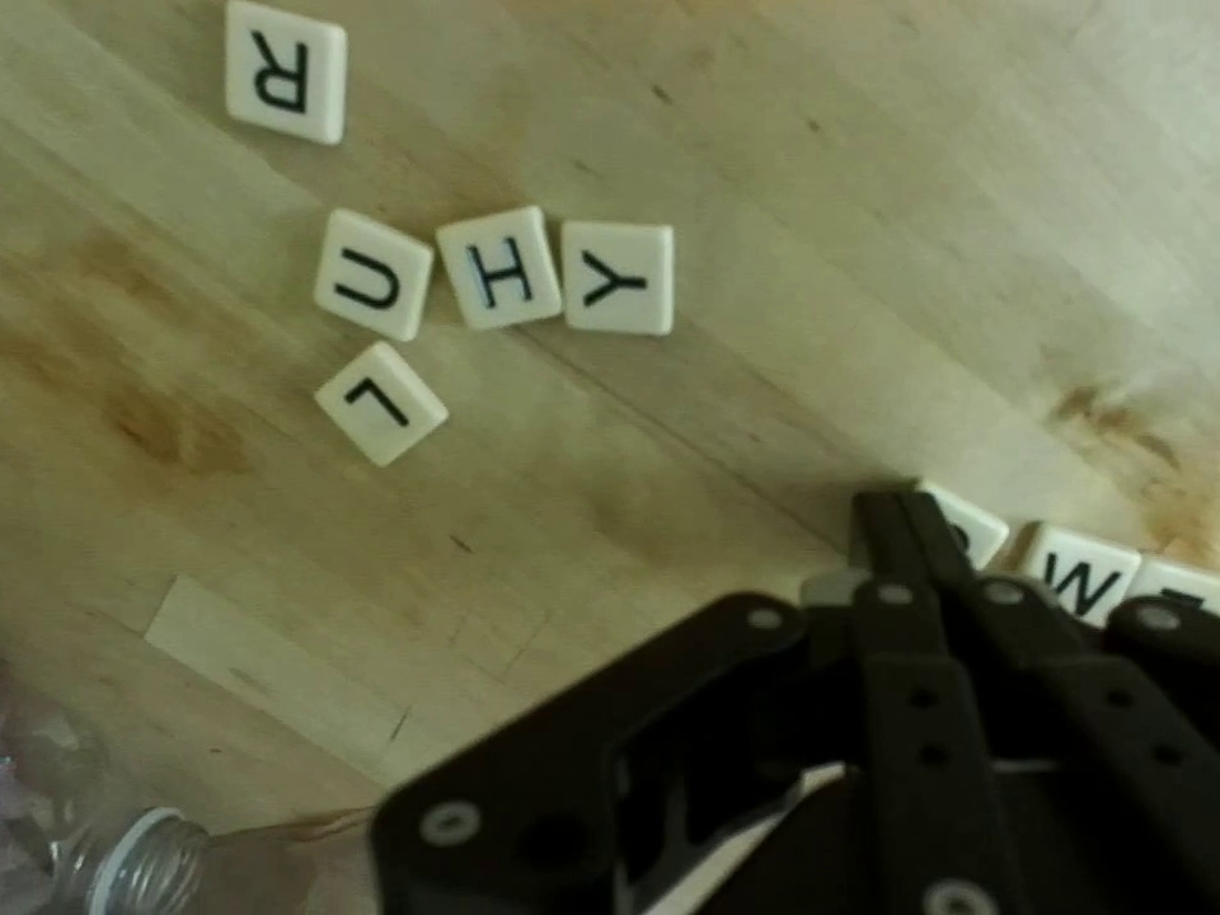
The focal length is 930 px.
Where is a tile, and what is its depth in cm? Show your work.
Location: (287, 48)
Opposite edges: (226, 57), (345, 88)
Size in the image = √((345 - 226)² + (88 - 57)²) = 123 px
Actual size ≈ 1.9 cm
Depth = focal length · actual size / size in the image = 930 · 1.9 / 123 = 14.4 cm
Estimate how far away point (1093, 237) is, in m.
0.15
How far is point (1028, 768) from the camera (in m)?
0.10
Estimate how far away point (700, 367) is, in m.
0.17
